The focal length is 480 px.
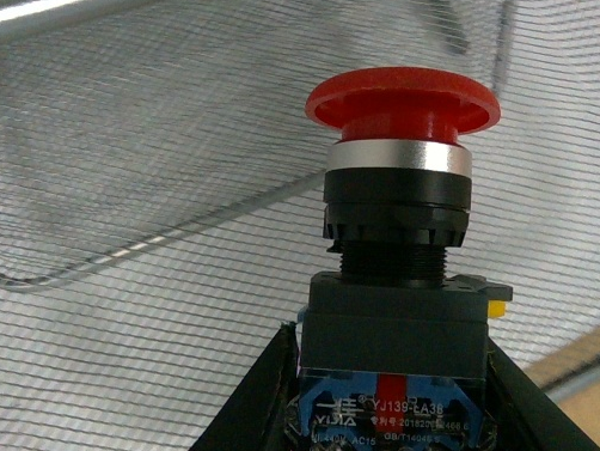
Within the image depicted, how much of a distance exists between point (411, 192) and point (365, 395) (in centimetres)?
3.6

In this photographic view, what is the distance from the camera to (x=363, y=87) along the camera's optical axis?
81mm

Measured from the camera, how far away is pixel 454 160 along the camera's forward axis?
84 millimetres

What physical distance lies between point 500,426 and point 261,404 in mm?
40

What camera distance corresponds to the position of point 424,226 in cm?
8.1

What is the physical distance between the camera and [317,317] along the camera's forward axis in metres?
0.083

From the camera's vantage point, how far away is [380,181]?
3.25 inches

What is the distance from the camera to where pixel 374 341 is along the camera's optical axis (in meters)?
0.081

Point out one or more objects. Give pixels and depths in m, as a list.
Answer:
- red-capped push-button [402,114]: 0.083 m

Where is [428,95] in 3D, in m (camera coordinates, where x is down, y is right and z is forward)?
(-0.022, 0.022, 0.080)

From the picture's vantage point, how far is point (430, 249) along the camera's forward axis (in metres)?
0.085

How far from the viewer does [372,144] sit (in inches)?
3.30

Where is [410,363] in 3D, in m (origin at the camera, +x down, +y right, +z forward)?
(0.023, 0.019, 0.080)
